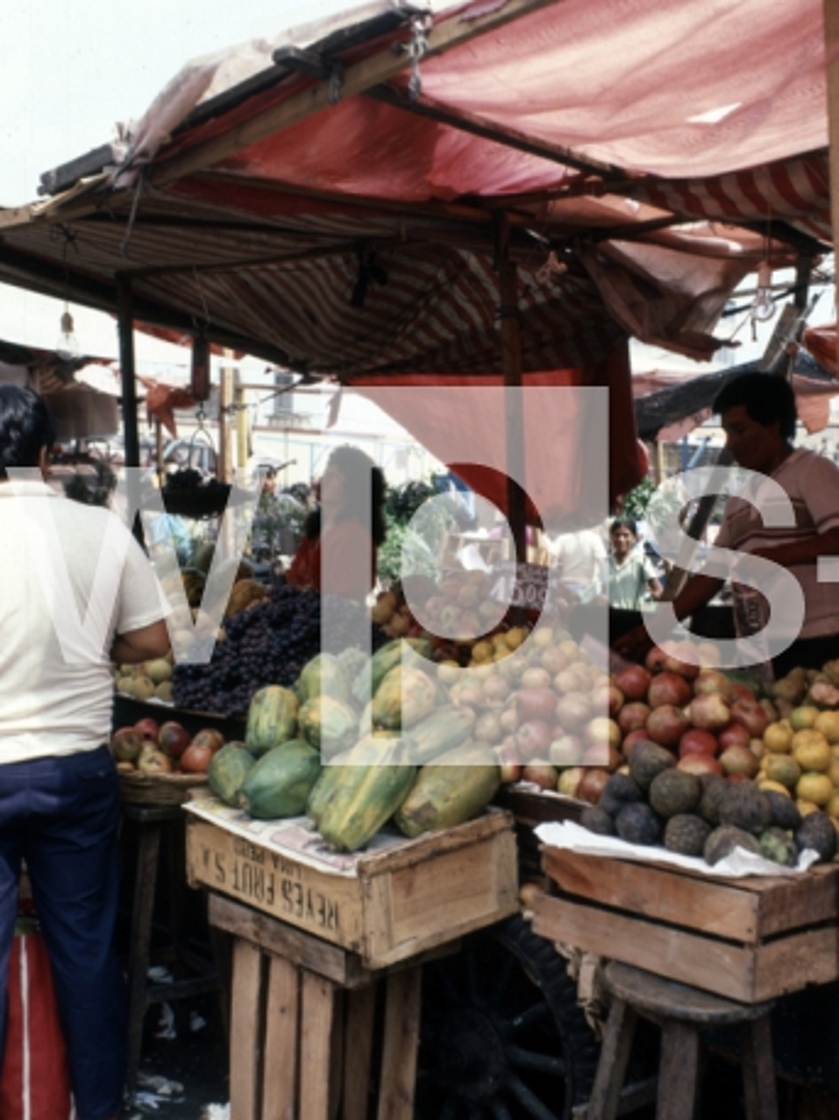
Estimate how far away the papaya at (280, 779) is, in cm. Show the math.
Edges: (287, 740), (286, 818)
Actual span ≈ 22.8 cm
Apparent span = √((287 − 286)² + (818 − 740)²) = 78 px
Focal length ≈ 1110 px
Depth = focal length × actual span / apparent span = 1110 × 22.8 / 78 = 324.5 cm
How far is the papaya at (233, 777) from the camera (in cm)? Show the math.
Edges: (242, 742), (221, 802)
Actual span ≈ 19.9 cm
Apparent span = √((242 − 221)² + (802 − 742)²) = 64 px
Depth = focal length × actual span / apparent span = 1110 × 19.9 / 64 = 345.1 cm
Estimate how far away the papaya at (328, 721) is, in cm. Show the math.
Edges: (297, 720), (360, 720)
Actual span ≈ 18.9 cm
Apparent span = 360 − 297 = 63 px
Depth = focal length × actual span / apparent span = 1110 × 18.9 / 63 = 333.0 cm
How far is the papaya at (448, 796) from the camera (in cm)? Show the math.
Edges: (397, 811), (500, 783)
Actual span ≈ 29.5 cm
Apparent span = √((500 − 397)² + (811 − 783)²) = 107 px
Depth = focal length × actual span / apparent span = 1110 × 29.5 / 107 = 306.0 cm
